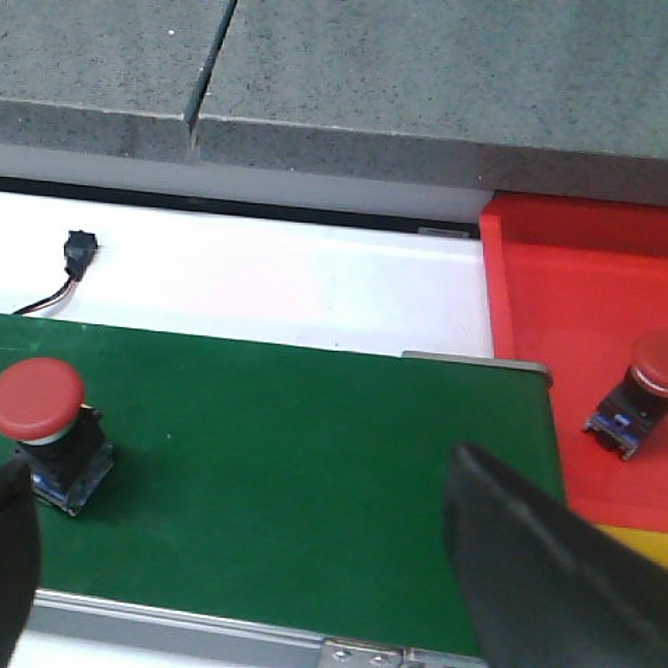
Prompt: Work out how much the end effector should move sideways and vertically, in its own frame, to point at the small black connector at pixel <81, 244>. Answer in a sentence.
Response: The gripper should go 11.9cm left and 5.6cm down.

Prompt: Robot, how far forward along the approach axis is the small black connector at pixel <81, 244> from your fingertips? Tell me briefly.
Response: Still 39.6cm.

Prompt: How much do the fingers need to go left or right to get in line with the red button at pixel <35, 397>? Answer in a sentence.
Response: It's 8.0cm left.

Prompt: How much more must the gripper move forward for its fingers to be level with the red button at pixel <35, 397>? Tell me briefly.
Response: 13.7cm.

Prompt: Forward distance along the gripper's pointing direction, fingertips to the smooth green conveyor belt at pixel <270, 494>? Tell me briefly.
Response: 17.6cm or so.

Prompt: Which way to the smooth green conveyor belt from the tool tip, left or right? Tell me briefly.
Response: Right!

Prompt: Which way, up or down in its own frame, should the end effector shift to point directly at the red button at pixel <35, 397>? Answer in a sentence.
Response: The gripper should go down.

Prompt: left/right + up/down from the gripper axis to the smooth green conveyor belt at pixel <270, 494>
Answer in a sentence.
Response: Move 1.3cm right and 12.0cm down.

